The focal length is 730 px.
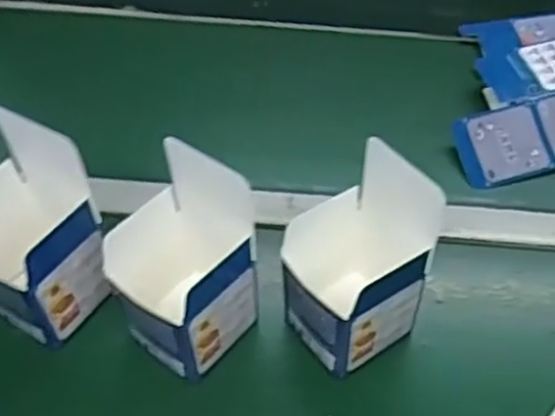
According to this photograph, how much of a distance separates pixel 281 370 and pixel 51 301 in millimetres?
212

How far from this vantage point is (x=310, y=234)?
0.583m

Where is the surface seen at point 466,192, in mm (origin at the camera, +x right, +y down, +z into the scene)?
(192, -16, 727)

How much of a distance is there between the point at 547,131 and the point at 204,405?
437mm

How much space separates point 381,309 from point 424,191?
4.20 inches

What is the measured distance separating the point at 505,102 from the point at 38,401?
0.539 meters

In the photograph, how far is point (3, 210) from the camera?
614 mm

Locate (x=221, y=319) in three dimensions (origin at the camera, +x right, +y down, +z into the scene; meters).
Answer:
(-0.044, 0.090, 0.594)

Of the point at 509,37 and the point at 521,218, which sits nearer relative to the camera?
the point at 521,218

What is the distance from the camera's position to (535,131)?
732 millimetres

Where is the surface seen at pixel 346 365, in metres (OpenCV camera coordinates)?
(0.056, 0.129, 0.593)

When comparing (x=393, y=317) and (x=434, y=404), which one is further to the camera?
(x=434, y=404)

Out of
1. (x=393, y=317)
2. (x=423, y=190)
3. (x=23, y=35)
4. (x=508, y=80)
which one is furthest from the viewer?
(x=23, y=35)

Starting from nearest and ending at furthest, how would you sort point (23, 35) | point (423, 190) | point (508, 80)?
1. point (423, 190)
2. point (508, 80)
3. point (23, 35)

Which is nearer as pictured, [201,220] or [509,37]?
[201,220]

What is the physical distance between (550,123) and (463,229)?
0.511 ft

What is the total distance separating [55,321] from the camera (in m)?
0.612

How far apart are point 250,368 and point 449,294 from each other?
0.196 m

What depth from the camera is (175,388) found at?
0.677m

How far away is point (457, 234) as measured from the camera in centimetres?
69.1

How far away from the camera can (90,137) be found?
95.6 centimetres

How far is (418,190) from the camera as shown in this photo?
20.31 inches

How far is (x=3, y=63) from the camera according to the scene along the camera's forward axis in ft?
2.989
